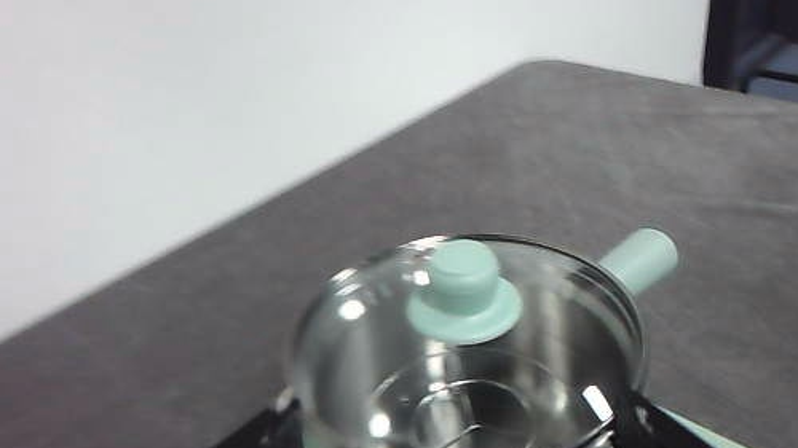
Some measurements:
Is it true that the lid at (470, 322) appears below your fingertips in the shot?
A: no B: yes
A
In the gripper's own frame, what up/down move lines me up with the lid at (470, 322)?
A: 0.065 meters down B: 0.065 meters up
A
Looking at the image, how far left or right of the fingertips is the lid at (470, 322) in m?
0.004 meters to the right
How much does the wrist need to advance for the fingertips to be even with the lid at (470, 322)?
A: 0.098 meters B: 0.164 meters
B
